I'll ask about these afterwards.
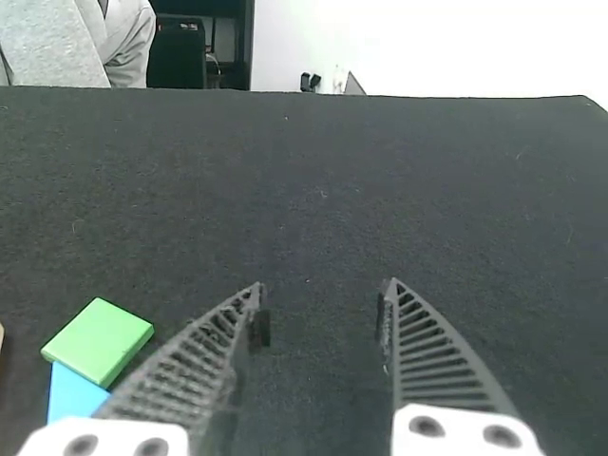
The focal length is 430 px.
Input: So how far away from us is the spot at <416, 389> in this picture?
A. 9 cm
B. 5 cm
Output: A.
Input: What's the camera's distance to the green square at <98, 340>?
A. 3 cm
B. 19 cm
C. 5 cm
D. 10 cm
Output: B.
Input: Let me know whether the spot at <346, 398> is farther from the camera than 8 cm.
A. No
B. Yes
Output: B.
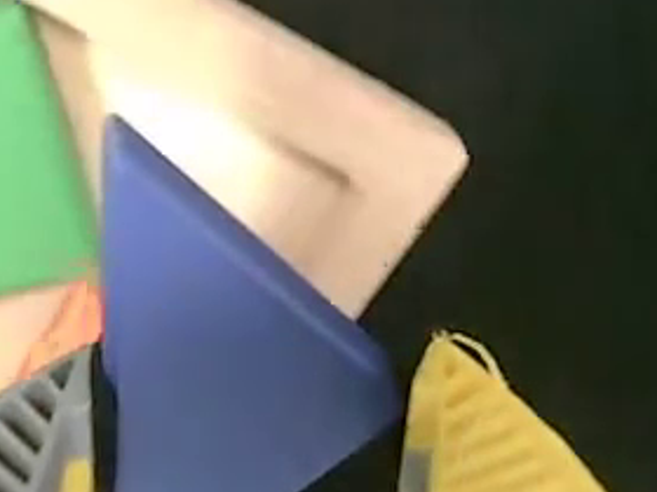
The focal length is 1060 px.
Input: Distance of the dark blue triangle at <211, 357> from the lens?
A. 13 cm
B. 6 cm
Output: A.
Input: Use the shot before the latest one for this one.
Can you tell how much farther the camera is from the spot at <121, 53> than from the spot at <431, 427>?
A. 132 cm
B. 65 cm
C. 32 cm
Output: B.
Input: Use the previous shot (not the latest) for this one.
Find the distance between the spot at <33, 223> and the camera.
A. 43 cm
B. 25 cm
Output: B.
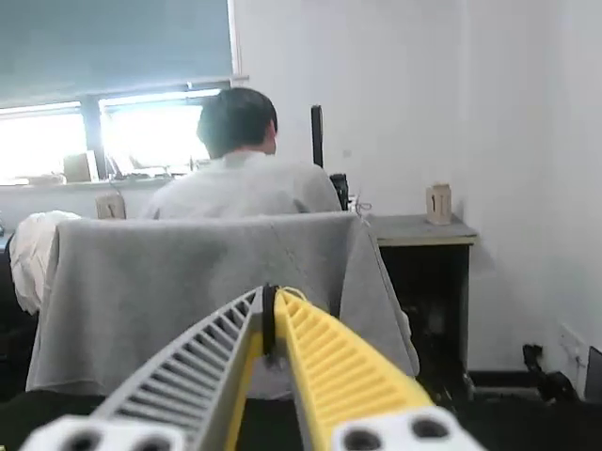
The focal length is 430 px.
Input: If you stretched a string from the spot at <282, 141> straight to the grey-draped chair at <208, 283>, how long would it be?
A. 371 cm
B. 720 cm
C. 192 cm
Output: C.
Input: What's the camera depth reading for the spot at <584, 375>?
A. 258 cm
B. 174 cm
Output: B.
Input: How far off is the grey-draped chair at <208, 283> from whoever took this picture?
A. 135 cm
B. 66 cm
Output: B.
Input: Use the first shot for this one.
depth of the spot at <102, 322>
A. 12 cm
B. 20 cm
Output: B.
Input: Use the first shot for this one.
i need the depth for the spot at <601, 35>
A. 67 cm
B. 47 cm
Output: B.
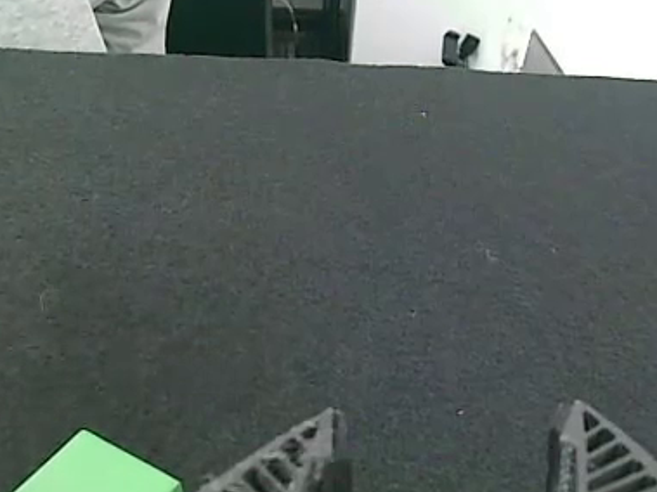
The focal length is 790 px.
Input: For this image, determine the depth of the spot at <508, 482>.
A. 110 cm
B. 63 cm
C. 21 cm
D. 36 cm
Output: C.
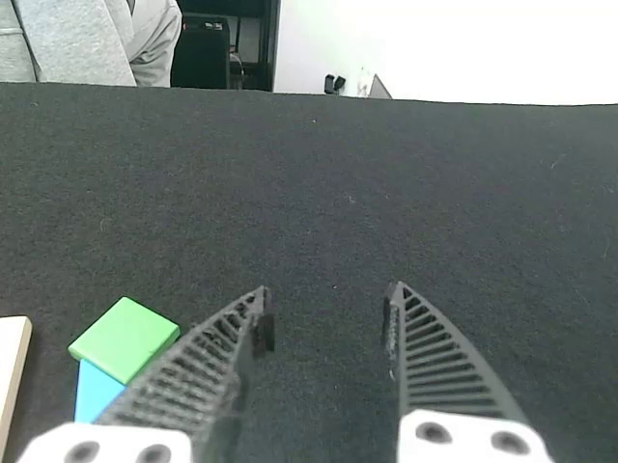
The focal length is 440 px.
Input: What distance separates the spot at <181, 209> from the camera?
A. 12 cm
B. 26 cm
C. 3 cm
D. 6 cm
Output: B.
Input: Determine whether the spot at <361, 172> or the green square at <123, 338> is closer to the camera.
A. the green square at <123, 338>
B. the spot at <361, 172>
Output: A.
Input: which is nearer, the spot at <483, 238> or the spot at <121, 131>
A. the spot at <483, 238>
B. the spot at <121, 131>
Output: A.
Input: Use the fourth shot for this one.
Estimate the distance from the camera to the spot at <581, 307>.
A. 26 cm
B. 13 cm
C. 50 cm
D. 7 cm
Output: A.
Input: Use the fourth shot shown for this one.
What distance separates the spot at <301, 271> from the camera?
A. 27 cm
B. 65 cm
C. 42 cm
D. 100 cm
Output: A.
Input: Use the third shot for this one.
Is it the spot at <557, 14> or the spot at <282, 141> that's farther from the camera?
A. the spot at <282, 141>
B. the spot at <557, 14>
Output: A.
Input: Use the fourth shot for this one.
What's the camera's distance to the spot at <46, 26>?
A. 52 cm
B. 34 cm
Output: A.
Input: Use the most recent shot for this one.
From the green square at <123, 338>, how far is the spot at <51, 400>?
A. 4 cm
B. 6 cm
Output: A.
